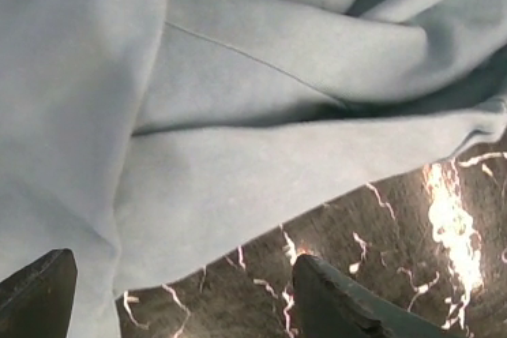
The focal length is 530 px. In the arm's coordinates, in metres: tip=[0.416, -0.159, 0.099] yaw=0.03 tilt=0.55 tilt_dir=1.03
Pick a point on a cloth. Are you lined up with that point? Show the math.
Cloth: at (22, 77)
Where the gripper would land: (131, 180)
Error right in the image ~ -0.037 m
Error up in the image ~ 0.041 m
Image right, in the arm's axes = (cos(yaw), sin(yaw)) = (cos(0.03), sin(0.03)) = (1.000, 0.030)
Image up, in the arm's axes = (-sin(yaw), cos(yaw)) = (-0.030, 1.000)
Move = error right * image right + error up * image up = -0.037 * (1.000, 0.030) + 0.041 * (-0.030, 1.000) = (-0.038, 0.040) m
New position = tip + move = (0.416, -0.159) + (-0.038, 0.040) = (0.378, -0.119) m
Length of the move = sqrt((-0.038)**2 + 0.040**2) = 0.055 m
Lined up (within 0.02 m)? 0.055 >= 0.02, so no
